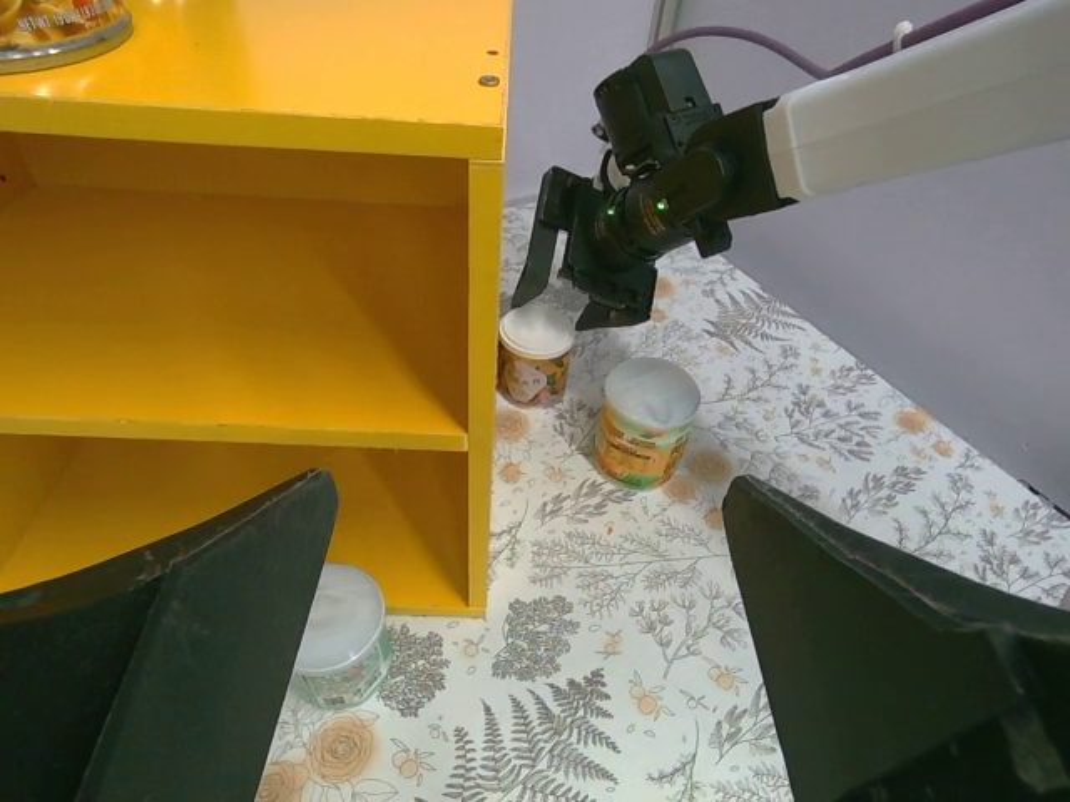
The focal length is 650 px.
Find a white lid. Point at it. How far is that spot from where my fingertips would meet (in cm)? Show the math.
Where the fingertips would meet: pixel (521, 491), depth ≈ 14.9 cm
White lid: pixel (346, 614), depth ≈ 38.1 cm
Forward = object depth - fingertip depth = 38.1 - 14.9 = 23.2 cm
Right of the fingertips ≈ -10.9 cm
Down from the fingertips ≈ 10.1 cm
Straight-line distance = √(forward² + right² + down²) = √(23.2² + (-10.9)² + 10.1²) = 27.6 cm
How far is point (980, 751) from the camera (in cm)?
6.6
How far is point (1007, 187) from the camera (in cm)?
56.9
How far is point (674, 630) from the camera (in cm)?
46.2
